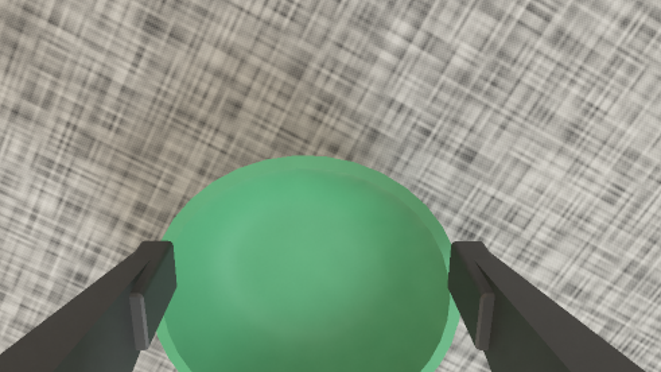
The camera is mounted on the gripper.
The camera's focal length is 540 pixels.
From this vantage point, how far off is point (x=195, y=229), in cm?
13.6 centimeters.
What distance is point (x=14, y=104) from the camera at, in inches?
5.5 inches.
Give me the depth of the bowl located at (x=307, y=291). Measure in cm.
15.6 centimeters.
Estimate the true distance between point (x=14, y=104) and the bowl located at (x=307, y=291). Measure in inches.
3.7 inches.
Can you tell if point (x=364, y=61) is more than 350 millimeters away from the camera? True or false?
False.
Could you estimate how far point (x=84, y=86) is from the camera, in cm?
14.0 centimeters.
